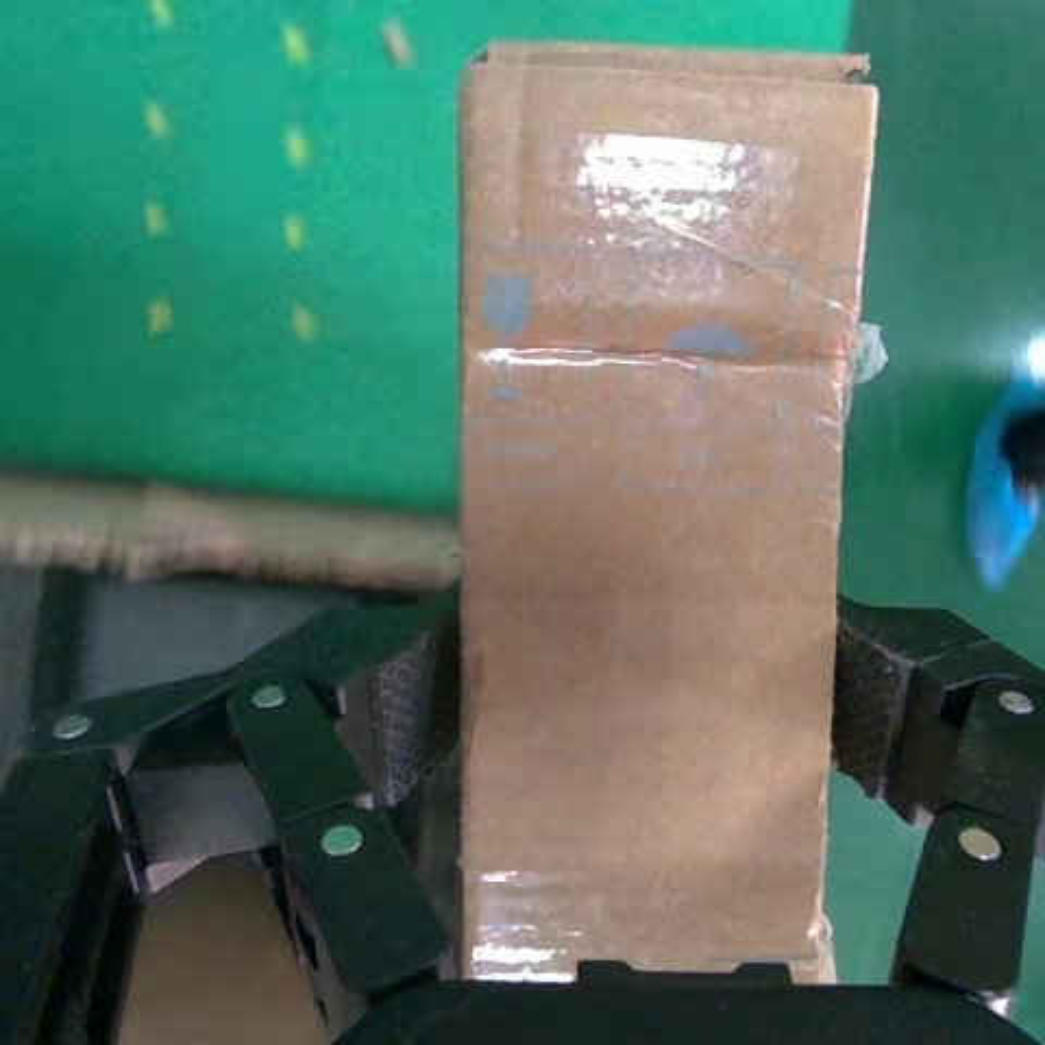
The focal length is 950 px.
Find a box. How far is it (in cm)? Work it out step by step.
Location: (660, 164)
Opposite edges: (462, 510), (839, 514)
Apparent span = sqrt((839 - 462)^2 + (514 - 510)^2) = 377 px
Physical span: about 5.0 cm
Distance = focal length * physical span / apparent span = 950 * 5.0 / 377 = 12.6 cm
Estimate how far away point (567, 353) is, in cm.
12.1
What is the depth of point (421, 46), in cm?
52.0
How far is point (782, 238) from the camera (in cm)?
11.8
